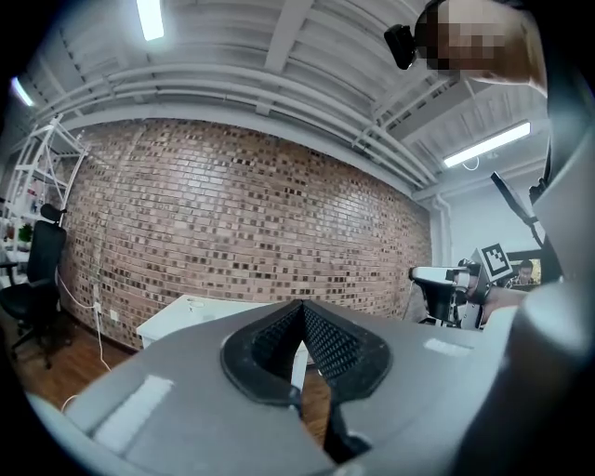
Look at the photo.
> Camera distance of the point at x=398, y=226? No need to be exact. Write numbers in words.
One hundred eighty-five centimetres
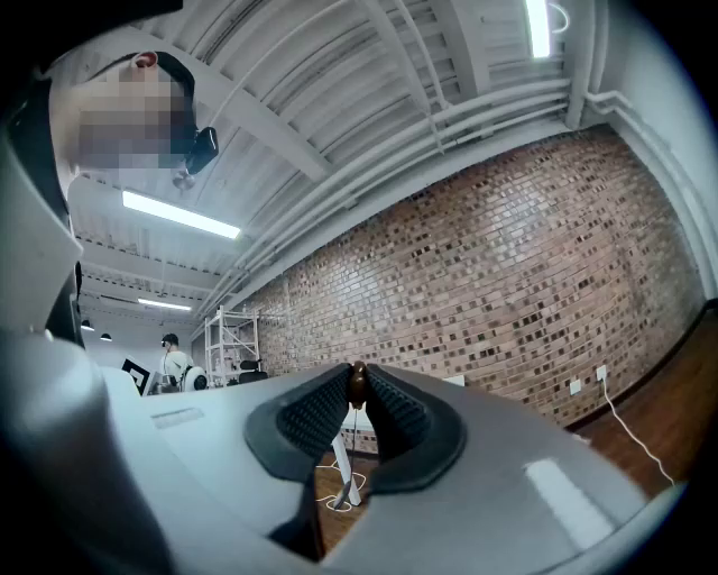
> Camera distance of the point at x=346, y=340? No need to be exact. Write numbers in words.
One hundred sixty centimetres
